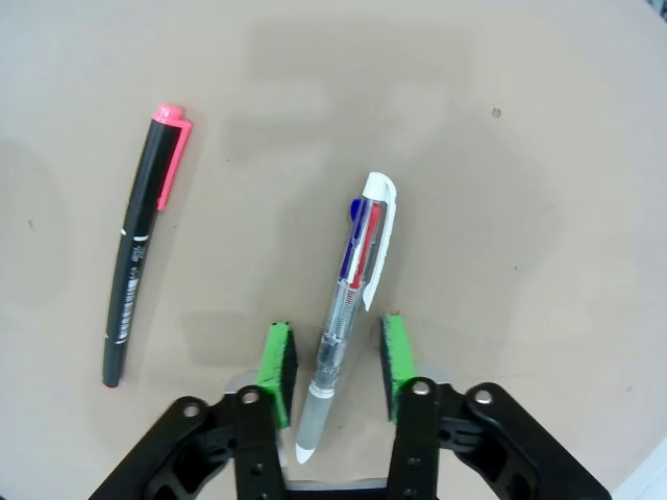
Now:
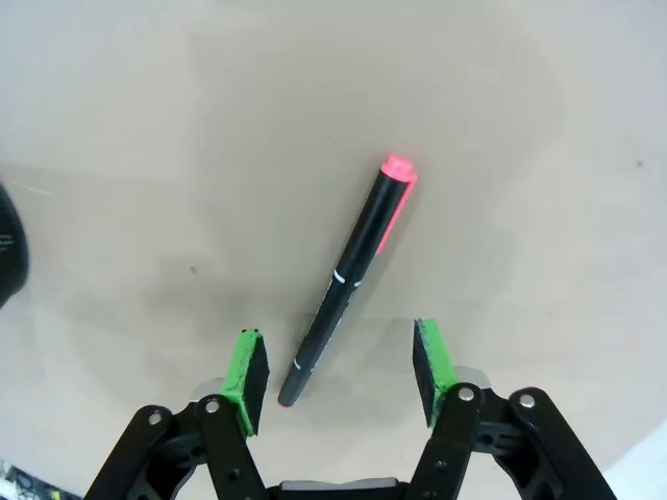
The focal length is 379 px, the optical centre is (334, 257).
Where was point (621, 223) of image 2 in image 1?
[482, 193]
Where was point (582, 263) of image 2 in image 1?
[429, 245]
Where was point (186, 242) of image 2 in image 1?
[26, 196]
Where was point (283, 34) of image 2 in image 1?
[99, 14]
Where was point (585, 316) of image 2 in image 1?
[456, 324]
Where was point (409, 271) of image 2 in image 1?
[199, 236]
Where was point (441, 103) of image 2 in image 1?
[215, 54]
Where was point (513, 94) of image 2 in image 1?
[293, 37]
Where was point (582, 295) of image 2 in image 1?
[442, 292]
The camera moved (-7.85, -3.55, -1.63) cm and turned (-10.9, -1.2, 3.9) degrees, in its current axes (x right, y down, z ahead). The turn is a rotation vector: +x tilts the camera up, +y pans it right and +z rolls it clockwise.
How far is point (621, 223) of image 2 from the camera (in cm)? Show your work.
Same point in image 1: (482, 193)
Lens distortion: too large to triangulate
Depth by eye ≈ 13.9 cm
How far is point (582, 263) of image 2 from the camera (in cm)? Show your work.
Same point in image 1: (429, 245)
Lens distortion: too large to triangulate
Depth by eye ≈ 15.0 cm
